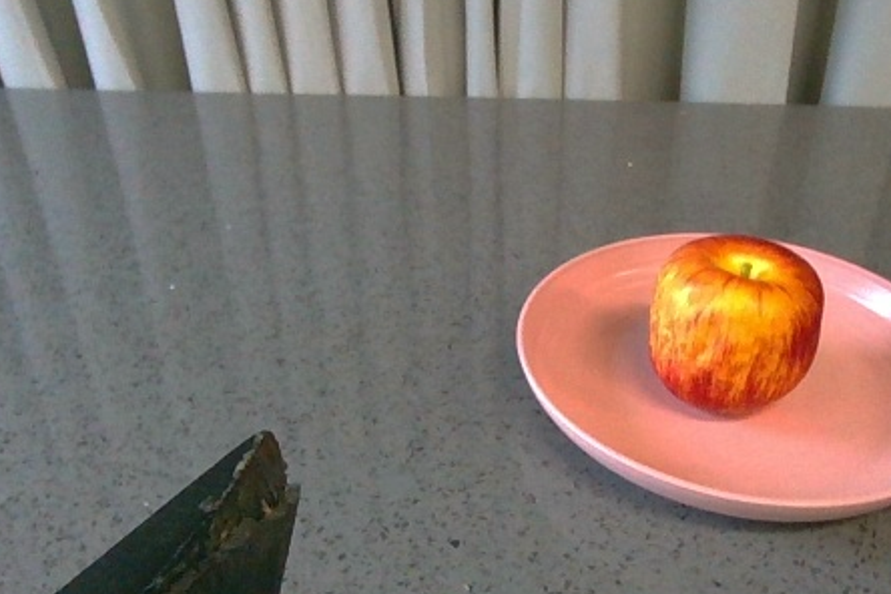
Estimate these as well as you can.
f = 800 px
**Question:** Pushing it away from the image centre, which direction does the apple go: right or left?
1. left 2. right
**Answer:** 2

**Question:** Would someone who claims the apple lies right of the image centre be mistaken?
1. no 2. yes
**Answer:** 1

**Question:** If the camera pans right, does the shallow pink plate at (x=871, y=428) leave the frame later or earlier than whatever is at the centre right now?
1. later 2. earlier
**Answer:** 1

